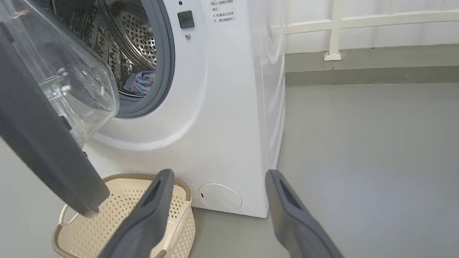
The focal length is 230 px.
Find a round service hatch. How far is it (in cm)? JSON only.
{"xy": [220, 197], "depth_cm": 54.1}
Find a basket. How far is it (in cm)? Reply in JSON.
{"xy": [104, 225], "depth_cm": 59.8}
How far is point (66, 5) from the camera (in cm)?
51.7
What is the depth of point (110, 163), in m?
0.602
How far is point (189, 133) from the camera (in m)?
0.444
